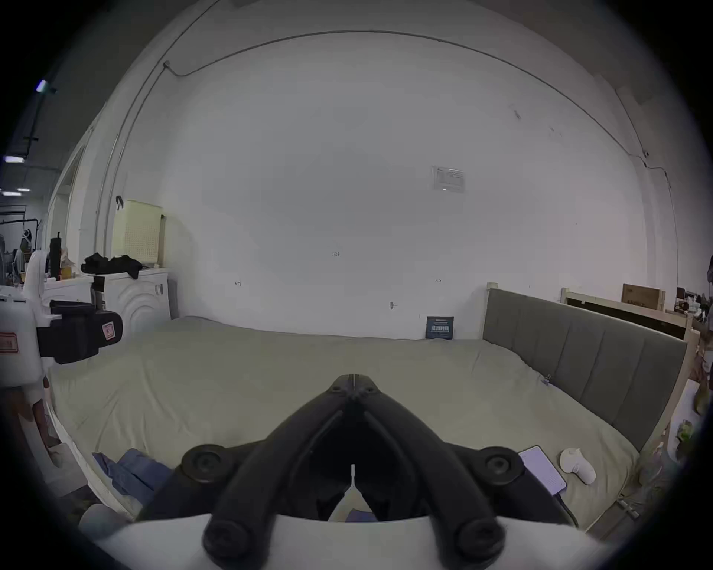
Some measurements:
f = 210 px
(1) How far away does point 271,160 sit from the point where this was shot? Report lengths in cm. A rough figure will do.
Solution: 115 cm.
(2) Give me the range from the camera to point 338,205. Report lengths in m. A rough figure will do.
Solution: 1.17 m.
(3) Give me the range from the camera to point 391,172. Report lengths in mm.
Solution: 1143 mm.
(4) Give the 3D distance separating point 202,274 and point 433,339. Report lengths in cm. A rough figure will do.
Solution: 162 cm.
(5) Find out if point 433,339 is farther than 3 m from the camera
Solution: No.
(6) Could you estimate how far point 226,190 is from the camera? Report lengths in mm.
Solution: 1183 mm.
